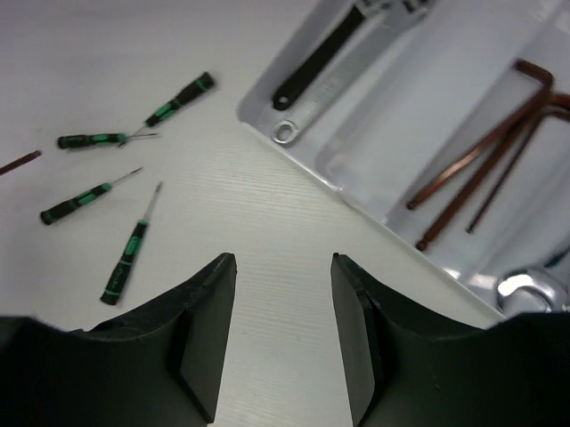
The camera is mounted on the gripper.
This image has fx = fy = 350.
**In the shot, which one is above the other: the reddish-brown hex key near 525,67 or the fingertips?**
the reddish-brown hex key near 525,67

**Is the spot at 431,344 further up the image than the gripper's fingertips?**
no

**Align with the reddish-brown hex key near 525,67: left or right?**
right

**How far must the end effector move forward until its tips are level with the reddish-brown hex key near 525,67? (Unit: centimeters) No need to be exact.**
21 cm

